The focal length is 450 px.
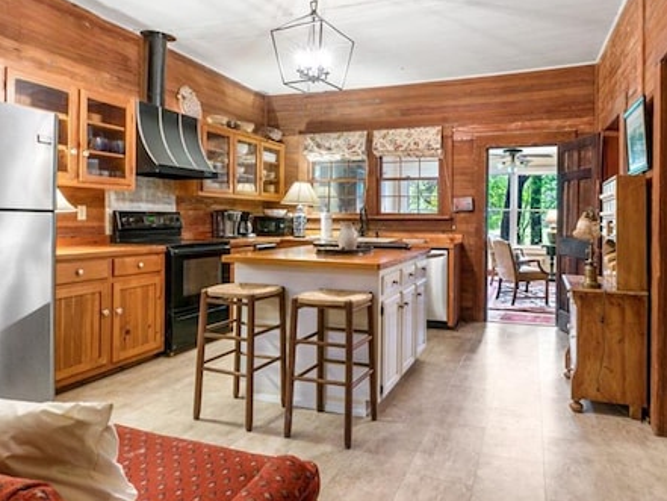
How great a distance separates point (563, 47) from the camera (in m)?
4.16

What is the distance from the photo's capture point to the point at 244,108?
5841 mm

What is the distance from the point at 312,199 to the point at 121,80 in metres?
2.28

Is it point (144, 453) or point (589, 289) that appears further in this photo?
point (589, 289)

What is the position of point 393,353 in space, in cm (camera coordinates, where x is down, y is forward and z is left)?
(69, 304, -42)

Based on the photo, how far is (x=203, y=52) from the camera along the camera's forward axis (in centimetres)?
479

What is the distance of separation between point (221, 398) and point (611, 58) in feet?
13.9

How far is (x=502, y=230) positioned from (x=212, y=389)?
25.2ft

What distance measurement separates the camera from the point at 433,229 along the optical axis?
211 inches

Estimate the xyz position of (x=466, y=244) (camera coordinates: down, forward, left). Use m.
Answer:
(-0.07, 5.16, -1.58)

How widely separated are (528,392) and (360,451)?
1.39 metres

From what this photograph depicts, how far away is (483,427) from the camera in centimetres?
253

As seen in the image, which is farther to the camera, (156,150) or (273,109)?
(273,109)

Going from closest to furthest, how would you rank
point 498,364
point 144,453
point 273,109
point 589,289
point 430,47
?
point 144,453 < point 589,289 < point 498,364 < point 430,47 < point 273,109

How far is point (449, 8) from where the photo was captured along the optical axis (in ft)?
11.6

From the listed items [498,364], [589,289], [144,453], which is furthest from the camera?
[498,364]

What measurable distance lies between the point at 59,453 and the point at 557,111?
5.21m

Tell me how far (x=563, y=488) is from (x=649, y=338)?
3.75 ft

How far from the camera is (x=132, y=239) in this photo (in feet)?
13.9

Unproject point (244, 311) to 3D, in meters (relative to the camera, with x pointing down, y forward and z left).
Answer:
(0.46, 3.56, 0.66)

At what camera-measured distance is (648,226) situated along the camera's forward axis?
248 centimetres

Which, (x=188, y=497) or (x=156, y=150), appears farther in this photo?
(x=156, y=150)

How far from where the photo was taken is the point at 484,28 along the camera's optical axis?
3849mm
